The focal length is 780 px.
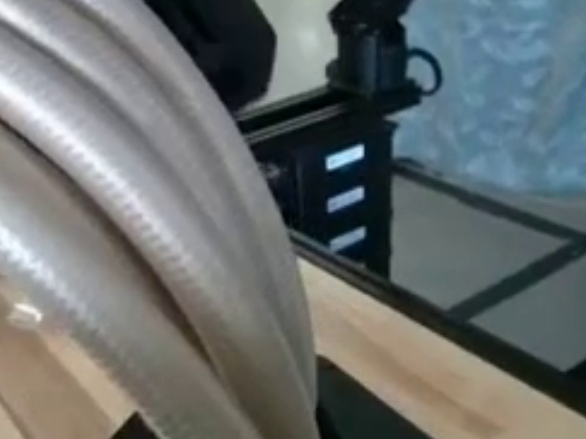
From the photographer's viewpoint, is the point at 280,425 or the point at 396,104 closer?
the point at 280,425

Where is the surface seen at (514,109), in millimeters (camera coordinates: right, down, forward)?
(723, -359, 2743)

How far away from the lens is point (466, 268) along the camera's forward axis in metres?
2.289

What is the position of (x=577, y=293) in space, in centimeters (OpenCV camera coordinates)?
(73.2, 19.6, 214.2)

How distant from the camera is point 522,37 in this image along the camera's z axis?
8.680 feet

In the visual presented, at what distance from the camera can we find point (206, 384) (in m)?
0.071

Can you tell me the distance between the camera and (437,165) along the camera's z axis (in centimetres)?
295.5

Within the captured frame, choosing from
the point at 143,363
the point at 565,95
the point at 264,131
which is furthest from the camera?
the point at 565,95

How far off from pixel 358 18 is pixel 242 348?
2.387ft

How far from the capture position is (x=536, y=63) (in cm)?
265.6

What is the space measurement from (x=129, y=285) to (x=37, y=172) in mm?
13

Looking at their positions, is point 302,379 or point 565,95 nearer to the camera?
point 302,379

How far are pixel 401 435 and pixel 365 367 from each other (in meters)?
0.370

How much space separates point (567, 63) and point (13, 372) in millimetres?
2456

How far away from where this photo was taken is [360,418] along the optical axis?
0.282 ft

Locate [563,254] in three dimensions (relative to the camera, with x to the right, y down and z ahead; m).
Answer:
(0.757, 0.104, 2.337)

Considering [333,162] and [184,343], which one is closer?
[184,343]

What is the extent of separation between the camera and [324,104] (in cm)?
79.1

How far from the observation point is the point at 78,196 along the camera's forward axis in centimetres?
6.9

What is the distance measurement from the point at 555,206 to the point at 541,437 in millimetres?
2347

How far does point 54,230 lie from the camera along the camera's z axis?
65 millimetres

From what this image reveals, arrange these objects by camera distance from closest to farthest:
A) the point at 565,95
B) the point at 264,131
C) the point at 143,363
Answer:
1. the point at 143,363
2. the point at 264,131
3. the point at 565,95

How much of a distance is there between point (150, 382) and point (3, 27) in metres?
0.036
